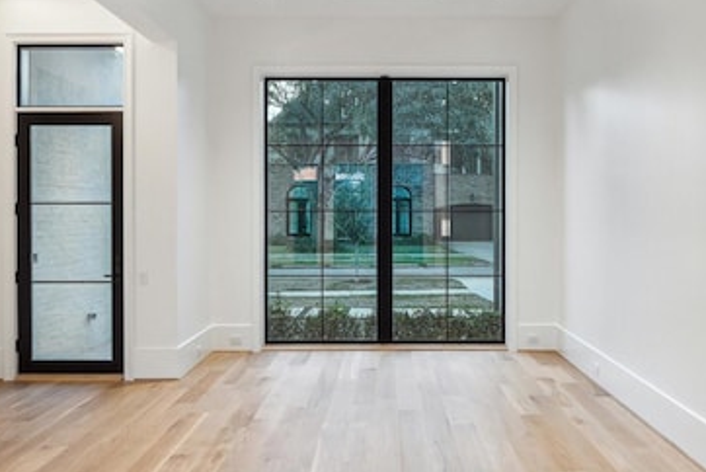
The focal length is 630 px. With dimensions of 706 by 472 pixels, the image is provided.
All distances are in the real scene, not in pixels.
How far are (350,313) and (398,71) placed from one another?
95.0 inches

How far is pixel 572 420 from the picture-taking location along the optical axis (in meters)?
4.00

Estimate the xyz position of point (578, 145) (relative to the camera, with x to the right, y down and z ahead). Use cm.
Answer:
(195, -78, 532)

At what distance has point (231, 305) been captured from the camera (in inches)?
242

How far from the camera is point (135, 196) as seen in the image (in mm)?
5221

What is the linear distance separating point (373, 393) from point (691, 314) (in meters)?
2.26

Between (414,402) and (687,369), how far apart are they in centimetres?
179

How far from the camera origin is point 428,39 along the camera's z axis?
5.99 m

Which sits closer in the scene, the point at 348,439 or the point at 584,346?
the point at 348,439

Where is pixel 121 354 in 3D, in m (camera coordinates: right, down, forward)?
(-1.91, 0.97, 5.34)

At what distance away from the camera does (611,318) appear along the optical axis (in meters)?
4.55

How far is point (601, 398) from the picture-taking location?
4.45 m

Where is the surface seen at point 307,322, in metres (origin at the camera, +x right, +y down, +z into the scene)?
(-0.44, 0.86, 6.30)

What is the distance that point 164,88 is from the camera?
518cm

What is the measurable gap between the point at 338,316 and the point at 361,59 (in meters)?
2.53

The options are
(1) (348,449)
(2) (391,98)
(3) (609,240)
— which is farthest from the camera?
(2) (391,98)

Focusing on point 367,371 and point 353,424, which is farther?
point 367,371

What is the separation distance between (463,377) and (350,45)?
324 centimetres

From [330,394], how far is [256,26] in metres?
3.56

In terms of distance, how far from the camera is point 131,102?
5208 mm

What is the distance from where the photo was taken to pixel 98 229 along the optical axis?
5331 mm

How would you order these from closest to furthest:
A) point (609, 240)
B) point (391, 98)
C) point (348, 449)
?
point (348, 449), point (609, 240), point (391, 98)
